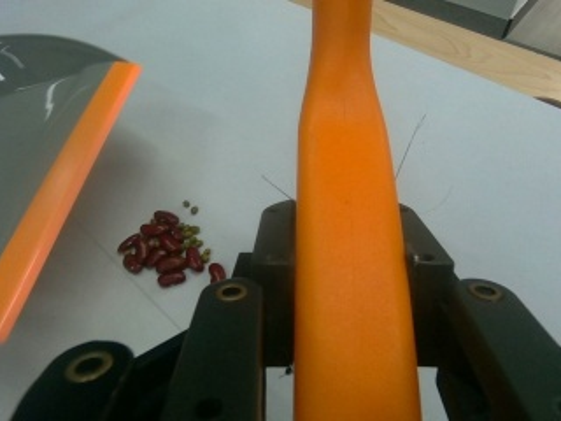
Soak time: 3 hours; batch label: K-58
For pixel (498, 248) and pixel (386, 69), which is farther from the camera?
pixel (386, 69)
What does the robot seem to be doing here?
It seems to be cleaning up a small pile of beans with an orange-handled tool.
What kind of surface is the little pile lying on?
A smooth, pale, whitish surface
How far away from the viewer does pixel (179, 304) sit?
0.210 meters
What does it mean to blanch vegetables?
Boil briefly, then cool in ice water
Distance of pixel (430, 186) from the lens?
0.245 meters
what is distance of the beans near (167, 251) to the camera
0.223 meters
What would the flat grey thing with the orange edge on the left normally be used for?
It looks like a dustpan, which is normally used for collecting swept-up debris.
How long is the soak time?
3 hours
